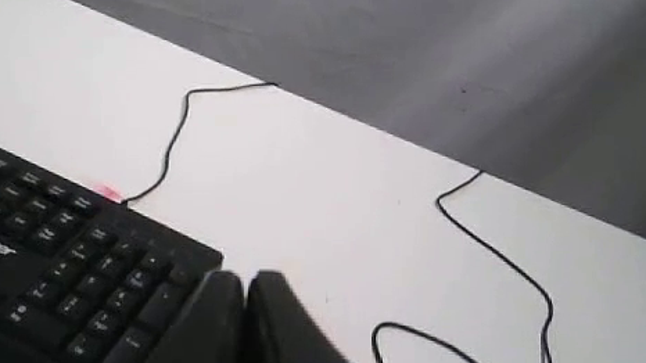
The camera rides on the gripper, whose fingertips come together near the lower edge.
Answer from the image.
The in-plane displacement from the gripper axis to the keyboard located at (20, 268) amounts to 120 millimeters left and 115 millimeters down.
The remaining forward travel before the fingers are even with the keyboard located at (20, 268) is 240 millimeters.
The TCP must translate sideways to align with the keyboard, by 120 millimeters left.
